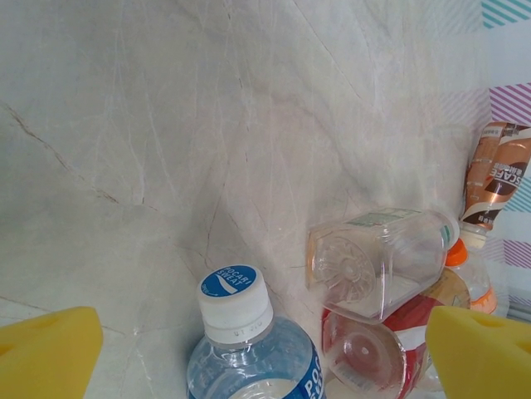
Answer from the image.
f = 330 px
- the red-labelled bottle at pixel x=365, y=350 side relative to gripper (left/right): right
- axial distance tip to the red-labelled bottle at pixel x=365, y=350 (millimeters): 87
